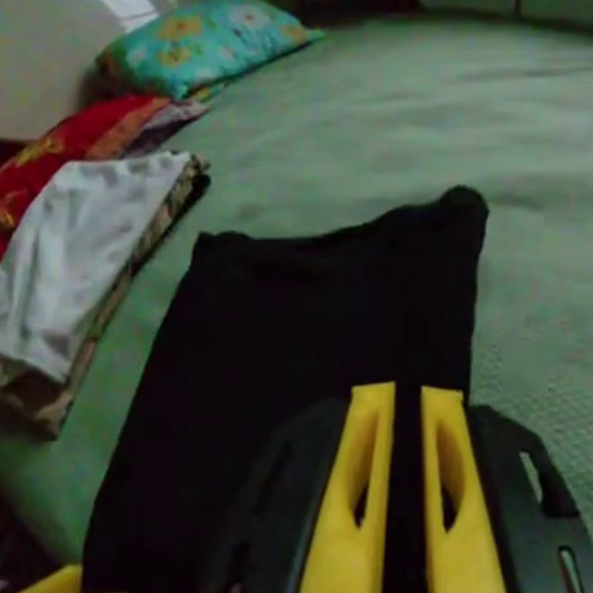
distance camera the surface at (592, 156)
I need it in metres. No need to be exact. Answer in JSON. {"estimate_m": 0.43}
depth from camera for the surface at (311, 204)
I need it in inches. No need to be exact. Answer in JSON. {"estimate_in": 20}
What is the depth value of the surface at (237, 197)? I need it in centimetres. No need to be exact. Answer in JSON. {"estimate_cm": 58}
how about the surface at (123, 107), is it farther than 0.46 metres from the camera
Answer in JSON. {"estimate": true}
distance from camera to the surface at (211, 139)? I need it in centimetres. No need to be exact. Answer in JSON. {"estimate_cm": 83}
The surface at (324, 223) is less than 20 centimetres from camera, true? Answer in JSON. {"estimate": false}
